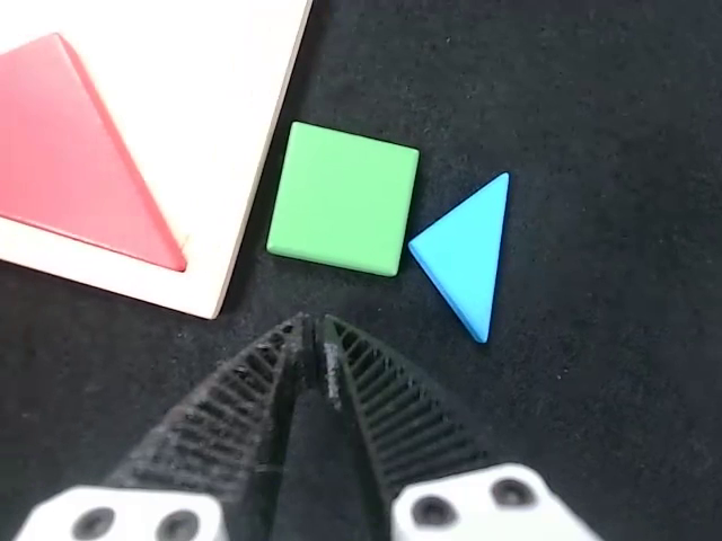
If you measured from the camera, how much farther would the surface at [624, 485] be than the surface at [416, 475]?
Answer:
7.2 cm.
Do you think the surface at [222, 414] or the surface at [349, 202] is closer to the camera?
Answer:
The surface at [222, 414].
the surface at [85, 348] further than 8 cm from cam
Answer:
Yes.
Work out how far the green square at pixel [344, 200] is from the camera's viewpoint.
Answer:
14.2 cm.
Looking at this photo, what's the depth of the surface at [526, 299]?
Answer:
15.5 cm.
